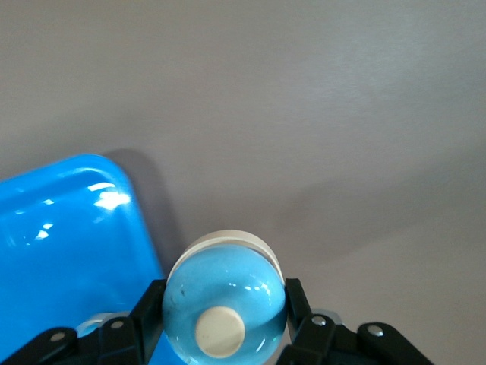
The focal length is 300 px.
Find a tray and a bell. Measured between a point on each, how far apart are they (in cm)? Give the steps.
Tray: at (68, 243), depth ≈ 27.5 cm
Bell: at (227, 290), depth ≈ 11.9 cm
Offset in the image plane ≈ 16.0 cm
Depth offset = 27.5 - 11.9 = 15.6 cm
Straight-line distance = √(offset in the image plane² + depth offset²) = √(16.0² + 15.6²) = 22.3 cm
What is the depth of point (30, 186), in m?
0.24
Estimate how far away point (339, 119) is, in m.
0.25
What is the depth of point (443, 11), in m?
0.23
